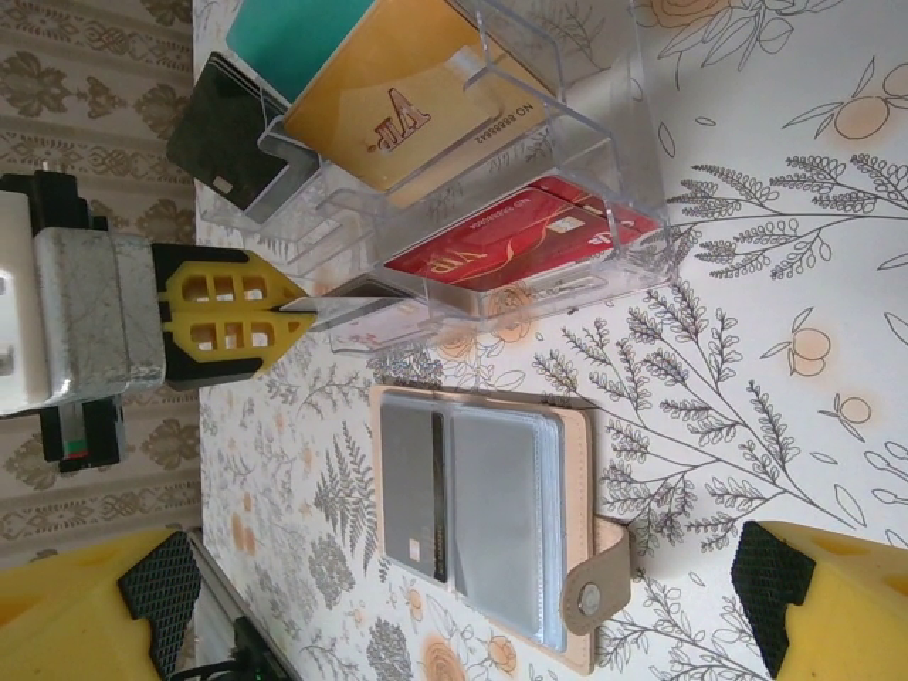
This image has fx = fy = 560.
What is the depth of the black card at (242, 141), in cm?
22.8
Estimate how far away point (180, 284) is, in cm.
20.2
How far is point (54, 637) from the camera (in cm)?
6.3
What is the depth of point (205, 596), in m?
0.687
